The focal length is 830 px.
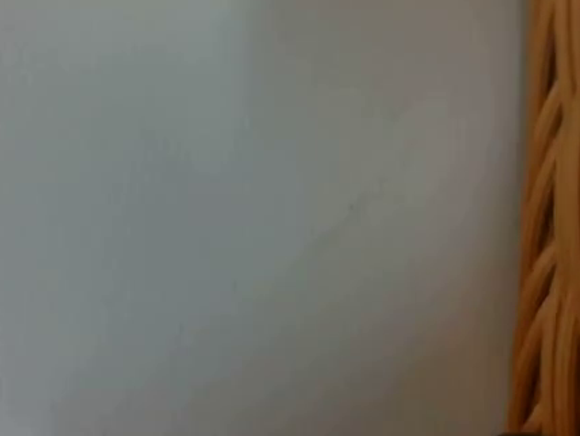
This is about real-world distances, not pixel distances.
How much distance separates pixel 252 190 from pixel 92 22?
1.26 inches

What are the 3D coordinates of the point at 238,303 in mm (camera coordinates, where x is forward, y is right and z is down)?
(123, -8, 13)

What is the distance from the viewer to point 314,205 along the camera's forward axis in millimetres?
127

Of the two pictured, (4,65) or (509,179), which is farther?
(509,179)

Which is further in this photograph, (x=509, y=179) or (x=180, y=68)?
(x=509, y=179)

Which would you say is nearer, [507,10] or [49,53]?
[49,53]

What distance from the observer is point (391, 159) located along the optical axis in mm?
131

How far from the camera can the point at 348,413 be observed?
0.13 m

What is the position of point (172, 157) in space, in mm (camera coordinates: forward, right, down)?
(118, -17, -9)

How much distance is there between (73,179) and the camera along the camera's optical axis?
11.3 centimetres

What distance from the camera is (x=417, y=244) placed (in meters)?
0.13

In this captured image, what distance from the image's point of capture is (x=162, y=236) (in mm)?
118

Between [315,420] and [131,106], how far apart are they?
2.17 inches

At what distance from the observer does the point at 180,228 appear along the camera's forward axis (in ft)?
0.39

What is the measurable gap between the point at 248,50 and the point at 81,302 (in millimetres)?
43

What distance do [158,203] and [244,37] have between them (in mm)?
27

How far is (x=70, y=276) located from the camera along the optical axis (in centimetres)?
11.3

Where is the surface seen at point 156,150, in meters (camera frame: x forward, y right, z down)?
(0.117, -0.019, -0.009)

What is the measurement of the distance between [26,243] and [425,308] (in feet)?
0.21

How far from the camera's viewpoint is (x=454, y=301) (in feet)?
0.45
